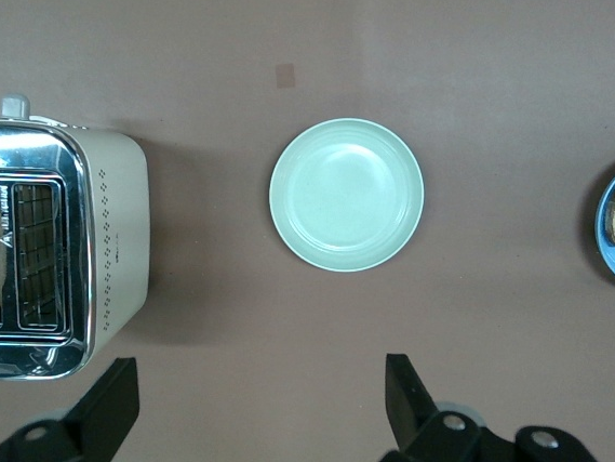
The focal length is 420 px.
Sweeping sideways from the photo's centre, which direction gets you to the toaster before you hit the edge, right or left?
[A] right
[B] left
[B]
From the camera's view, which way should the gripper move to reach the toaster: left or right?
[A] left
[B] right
[A]
